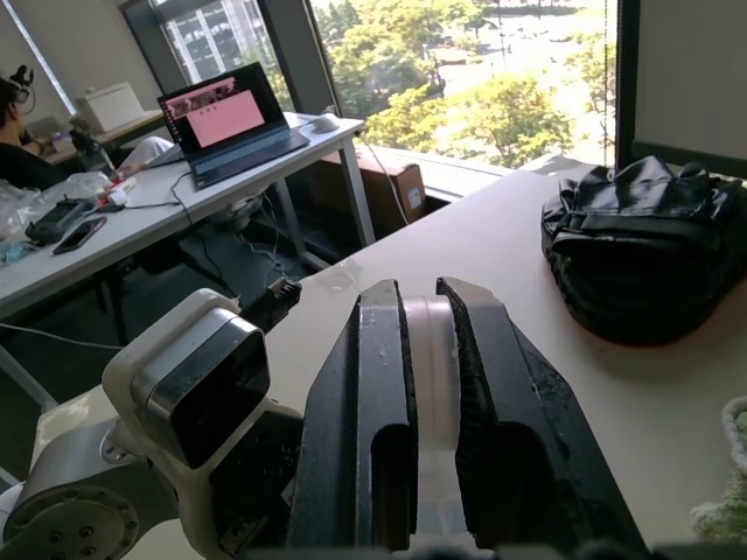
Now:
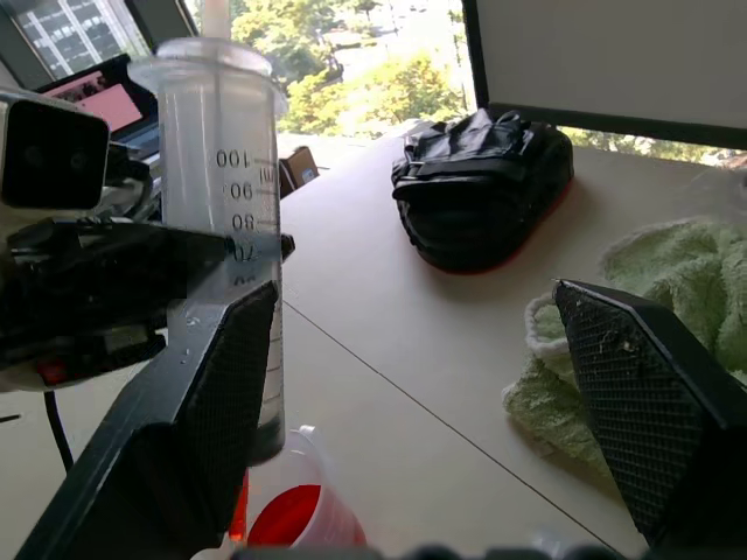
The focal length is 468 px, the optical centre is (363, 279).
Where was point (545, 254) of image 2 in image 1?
[729, 336]
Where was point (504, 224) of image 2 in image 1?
[689, 298]
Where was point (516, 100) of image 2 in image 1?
[668, 141]
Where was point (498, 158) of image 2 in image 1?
[686, 220]
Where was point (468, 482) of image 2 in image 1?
out of view
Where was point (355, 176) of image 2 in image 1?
[482, 209]
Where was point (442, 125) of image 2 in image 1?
[603, 170]
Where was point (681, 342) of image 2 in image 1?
on the gripper
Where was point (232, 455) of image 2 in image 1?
on the gripper
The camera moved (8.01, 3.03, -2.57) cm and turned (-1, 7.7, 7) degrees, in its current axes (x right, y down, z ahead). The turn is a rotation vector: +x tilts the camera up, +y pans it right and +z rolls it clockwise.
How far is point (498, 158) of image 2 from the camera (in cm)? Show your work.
Same point in image 1: (686, 220)
Lens distortion: small
Without the rotation = (686, 220) rotated by (1, -7.7, -7) degrees = (592, 184)
Parallax in x = 592 - 498 = 94 px
Pixels from centre = 592 - 363 = 229 px
Depth = (focal length * move right - pixels from centre * move ahead) / parallax = (468 * 8.01 - 229 * (-2.57)) / 94 = (3748.68 - (-588.53)) / 94 = 4337.21 / 94 = 46.1 cm
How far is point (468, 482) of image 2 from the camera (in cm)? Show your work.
Same point in image 1: out of view, so can't triangulate
Estimated depth ~ 30.6 cm
